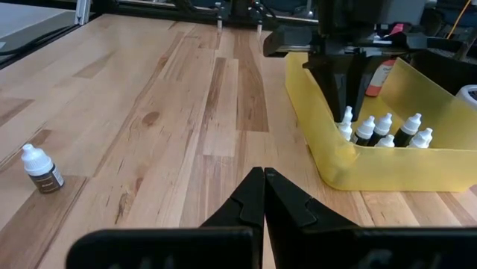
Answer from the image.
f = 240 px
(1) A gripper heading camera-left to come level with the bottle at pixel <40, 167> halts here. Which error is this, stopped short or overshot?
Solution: stopped short
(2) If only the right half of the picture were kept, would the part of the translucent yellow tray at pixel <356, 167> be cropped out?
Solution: no
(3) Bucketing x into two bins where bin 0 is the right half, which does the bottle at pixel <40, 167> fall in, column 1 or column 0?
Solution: column 1
